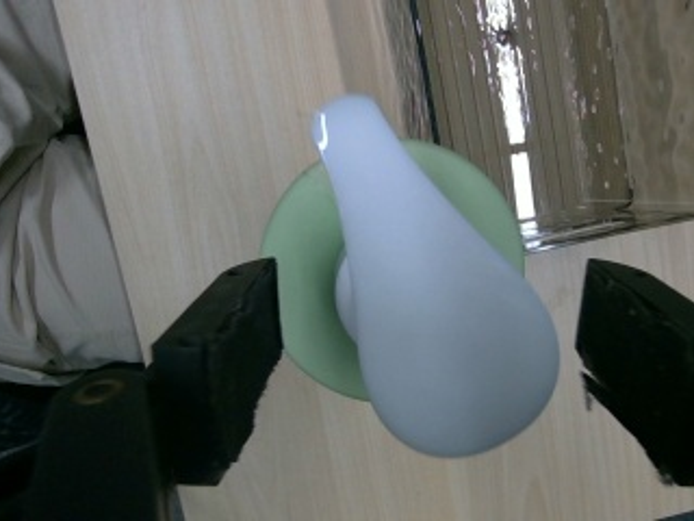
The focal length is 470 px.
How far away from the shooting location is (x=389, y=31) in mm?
303

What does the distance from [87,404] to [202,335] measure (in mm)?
17

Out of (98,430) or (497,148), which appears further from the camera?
(497,148)

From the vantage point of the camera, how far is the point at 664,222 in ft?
0.790

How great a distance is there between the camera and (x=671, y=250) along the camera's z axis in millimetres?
322

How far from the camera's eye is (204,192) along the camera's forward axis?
0.314 meters

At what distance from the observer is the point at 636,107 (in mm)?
295

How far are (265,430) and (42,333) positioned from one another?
18.0 cm

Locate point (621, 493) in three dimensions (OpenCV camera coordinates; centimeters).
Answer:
(21.1, 17.9, 34.2)

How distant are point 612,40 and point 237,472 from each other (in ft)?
1.290

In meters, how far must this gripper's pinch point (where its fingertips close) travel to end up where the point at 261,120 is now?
0.232

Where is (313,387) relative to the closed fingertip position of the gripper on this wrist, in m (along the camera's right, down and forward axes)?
(-0.042, 0.081, 0.219)

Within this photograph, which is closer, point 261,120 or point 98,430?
point 98,430

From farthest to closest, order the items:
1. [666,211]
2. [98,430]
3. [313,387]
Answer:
[313,387]
[666,211]
[98,430]

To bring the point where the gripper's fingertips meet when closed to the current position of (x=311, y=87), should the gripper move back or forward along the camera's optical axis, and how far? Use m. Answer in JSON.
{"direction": "forward", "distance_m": 0.195}

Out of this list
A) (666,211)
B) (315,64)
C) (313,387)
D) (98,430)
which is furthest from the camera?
(313,387)

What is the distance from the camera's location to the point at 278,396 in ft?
1.083

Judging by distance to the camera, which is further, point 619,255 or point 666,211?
point 619,255

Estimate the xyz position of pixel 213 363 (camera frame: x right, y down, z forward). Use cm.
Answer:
(-1.9, 1.5, 7.1)

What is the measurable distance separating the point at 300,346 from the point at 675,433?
115 millimetres

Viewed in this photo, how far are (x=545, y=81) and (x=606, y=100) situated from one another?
0.045 metres

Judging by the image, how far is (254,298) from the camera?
0.288 ft

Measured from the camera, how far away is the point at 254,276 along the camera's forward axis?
3.66 inches

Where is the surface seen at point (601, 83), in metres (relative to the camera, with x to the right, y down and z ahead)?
(0.174, -0.121, 0.306)

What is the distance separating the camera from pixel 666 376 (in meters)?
0.069

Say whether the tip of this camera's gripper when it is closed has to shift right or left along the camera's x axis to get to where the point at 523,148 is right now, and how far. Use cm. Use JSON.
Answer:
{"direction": "right", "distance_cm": 10.1}

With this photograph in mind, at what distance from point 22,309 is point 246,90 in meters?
0.221
